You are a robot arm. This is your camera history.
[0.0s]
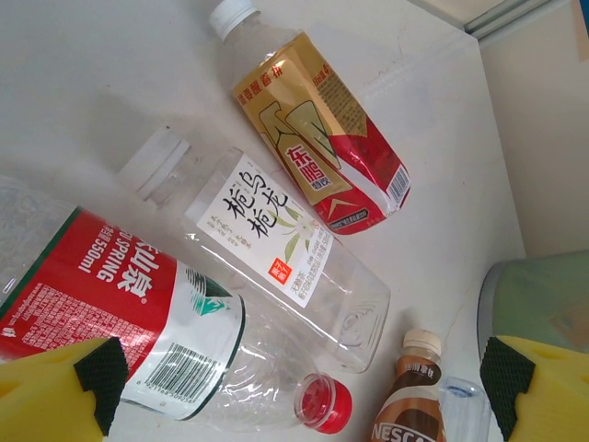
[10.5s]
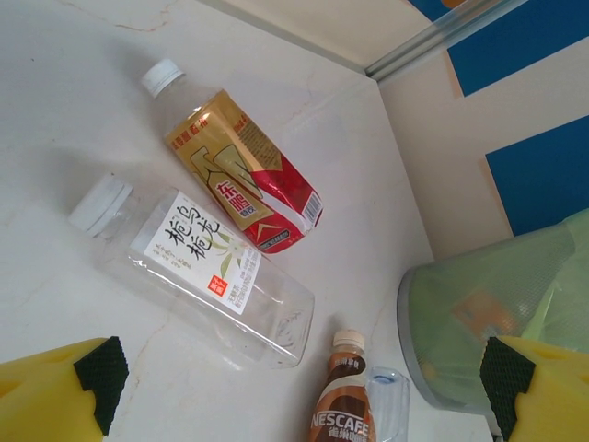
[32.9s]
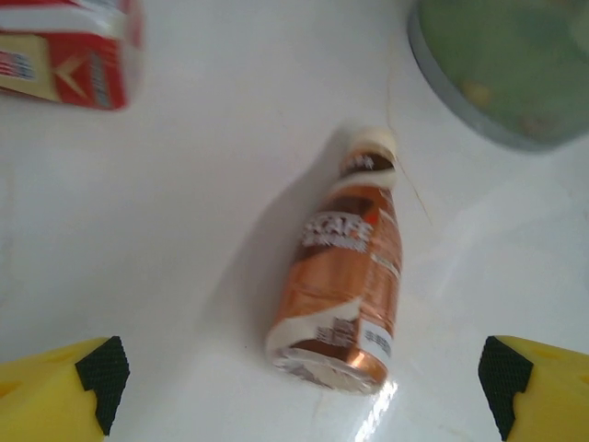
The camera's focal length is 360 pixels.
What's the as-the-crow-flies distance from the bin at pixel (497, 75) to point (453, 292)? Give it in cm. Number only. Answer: 18.0
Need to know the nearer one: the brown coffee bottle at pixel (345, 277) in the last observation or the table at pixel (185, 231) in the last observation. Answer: brown coffee bottle
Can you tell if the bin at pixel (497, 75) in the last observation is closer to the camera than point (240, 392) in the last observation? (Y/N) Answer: N
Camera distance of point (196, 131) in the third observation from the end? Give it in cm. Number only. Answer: 24.2
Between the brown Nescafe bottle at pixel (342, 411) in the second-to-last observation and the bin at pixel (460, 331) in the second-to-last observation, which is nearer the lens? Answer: brown Nescafe bottle
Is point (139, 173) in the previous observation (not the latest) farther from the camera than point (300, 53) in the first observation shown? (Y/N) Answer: Y
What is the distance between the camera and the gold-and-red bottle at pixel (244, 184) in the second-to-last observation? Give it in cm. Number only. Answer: 29.3
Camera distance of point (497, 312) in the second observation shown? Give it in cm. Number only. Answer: 43.5
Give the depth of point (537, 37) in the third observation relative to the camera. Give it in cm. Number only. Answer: 26.3
